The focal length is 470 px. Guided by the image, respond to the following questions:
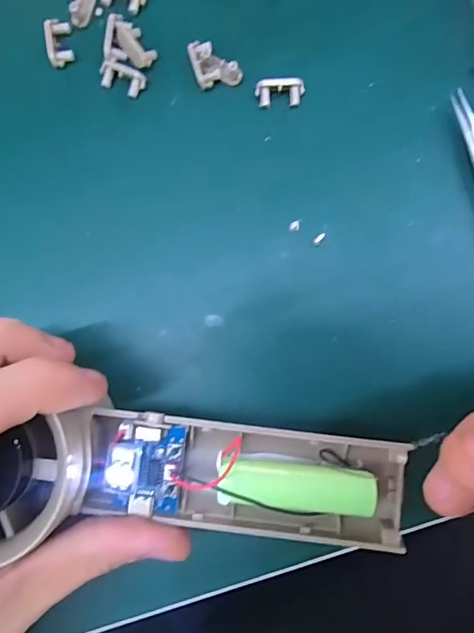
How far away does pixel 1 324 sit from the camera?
0.135 m

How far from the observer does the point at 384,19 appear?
195 millimetres

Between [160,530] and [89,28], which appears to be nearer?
[160,530]

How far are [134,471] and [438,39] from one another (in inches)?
8.08

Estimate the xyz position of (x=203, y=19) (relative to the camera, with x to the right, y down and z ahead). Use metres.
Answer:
(-0.014, -0.125, 0.197)

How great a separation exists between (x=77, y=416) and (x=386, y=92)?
17.3 centimetres

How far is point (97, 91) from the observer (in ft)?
0.646

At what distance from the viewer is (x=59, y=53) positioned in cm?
19.4

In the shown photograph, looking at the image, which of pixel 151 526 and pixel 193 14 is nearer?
pixel 151 526

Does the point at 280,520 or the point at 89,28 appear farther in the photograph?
the point at 89,28

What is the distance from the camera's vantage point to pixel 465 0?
0.191m

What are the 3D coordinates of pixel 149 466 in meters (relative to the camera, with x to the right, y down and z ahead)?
(-0.029, 0.050, 0.158)

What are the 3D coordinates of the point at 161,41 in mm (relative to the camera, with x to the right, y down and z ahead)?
(-32, -115, 196)

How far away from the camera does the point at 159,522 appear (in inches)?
5.98

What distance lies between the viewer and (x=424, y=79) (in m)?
0.193

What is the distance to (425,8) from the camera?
0.634 feet

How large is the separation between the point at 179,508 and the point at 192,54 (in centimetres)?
17.4

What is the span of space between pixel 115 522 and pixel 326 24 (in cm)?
20.7

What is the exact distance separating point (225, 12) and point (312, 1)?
3.7cm

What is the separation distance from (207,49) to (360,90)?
2.57 inches

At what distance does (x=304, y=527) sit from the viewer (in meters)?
0.156
